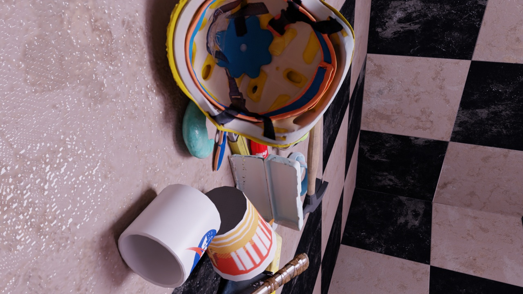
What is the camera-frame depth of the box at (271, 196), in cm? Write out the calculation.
Edge pixels: (274, 154), (275, 223)
True span parallel to the image plane ≈ 13.7 cm
Span in pixels = sqrt((275 - 274)^2 + (223 - 154)^2) = 69 px
Focal length ≈ 370 px
Depth = focal length * true span / span in pixels = 370 * 13.7 / 69 = 73.5 cm
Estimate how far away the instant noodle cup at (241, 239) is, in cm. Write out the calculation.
Edge pixels: (236, 188), (236, 281)
True span parallel to the image plane ≈ 15.7 cm
Span in pixels = 281 - 188 = 93 px
Depth = focal length * true span / span in pixels = 370 * 15.7 / 93 = 62.5 cm
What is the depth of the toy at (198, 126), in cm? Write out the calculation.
Edge pixels: (188, 103), (206, 157)
True span parallel to the image plane ≈ 8.4 cm
Span in pixels = sqrt((206 - 188)^2 + (157 - 103)^2) = 57 px
Depth = focal length * true span / span in pixels = 370 * 8.4 / 57 = 54.5 cm
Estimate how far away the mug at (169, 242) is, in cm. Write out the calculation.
Edge pixels: (208, 198), (137, 274)
True span parallel to the image plane ≈ 13.3 cm
Span in pixels = sqrt((208 - 137)^2 + (274 - 198)^2) = 104 px
Depth = focal length * true span / span in pixels = 370 * 13.3 / 104 = 47.3 cm
